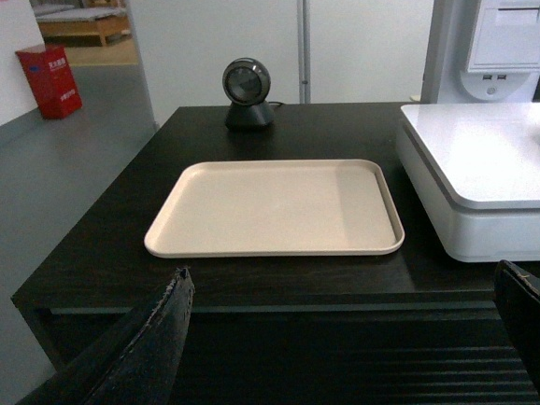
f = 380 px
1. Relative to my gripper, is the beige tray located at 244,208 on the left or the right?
Left for the beige tray located at 244,208.
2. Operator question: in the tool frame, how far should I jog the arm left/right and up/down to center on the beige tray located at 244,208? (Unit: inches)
The gripper should go 3.6 in left and 8.3 in down.
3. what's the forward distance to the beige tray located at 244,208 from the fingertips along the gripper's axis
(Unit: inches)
13.6 in forward.
